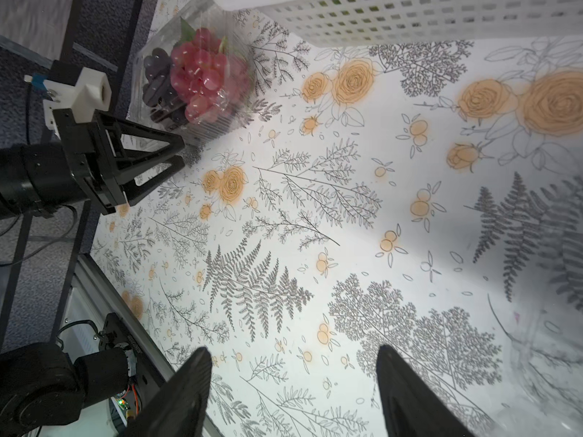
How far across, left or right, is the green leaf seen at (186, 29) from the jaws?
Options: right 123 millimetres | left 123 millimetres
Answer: left 123 millimetres
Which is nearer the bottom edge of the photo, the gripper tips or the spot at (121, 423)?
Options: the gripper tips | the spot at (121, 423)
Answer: the spot at (121, 423)
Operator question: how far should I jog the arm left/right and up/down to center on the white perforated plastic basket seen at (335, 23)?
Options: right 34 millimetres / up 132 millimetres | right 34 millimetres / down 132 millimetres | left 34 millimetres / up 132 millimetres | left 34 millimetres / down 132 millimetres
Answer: right 34 millimetres / up 132 millimetres
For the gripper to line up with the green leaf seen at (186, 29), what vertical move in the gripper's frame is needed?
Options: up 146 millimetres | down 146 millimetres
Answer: up 146 millimetres
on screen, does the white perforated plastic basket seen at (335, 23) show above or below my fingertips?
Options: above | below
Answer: above
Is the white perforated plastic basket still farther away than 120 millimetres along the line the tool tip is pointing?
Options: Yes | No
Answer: Yes
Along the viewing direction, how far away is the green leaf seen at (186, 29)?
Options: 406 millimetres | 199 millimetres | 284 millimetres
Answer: 284 millimetres
